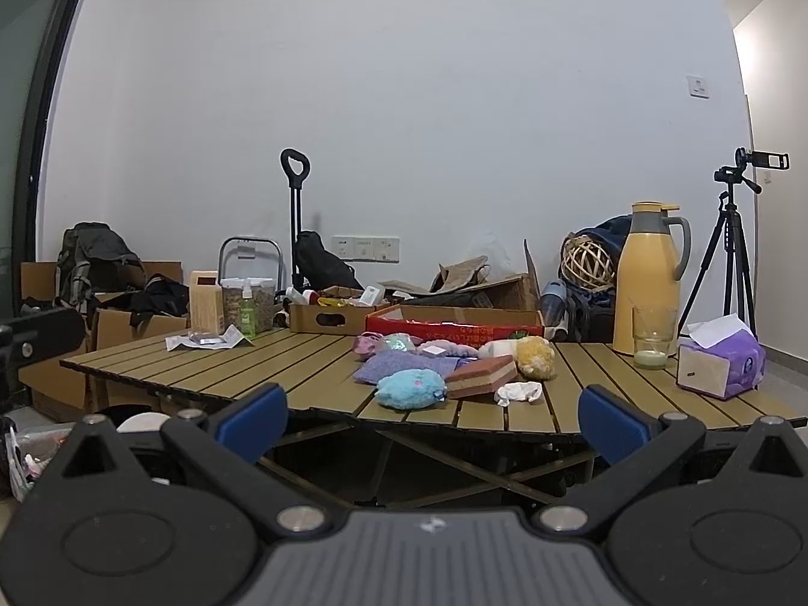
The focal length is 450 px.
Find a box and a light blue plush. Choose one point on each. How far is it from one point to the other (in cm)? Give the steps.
Box: at (474, 327), depth ≈ 79.7 cm
Light blue plush: at (408, 389), depth ≈ 54.6 cm
Gap in the image plane ≈ 11.8 cm
Depth gap = 79.7 − 54.6 = 25.1 cm
Straight-line distance = √(gap in the image plane² + depth gap²) = √(11.8² + 25.1²) = 27.7 cm
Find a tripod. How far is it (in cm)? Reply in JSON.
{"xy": [728, 218], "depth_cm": 118.8}
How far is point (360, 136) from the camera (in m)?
1.634
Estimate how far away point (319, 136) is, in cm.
165.5
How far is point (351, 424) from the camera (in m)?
0.514
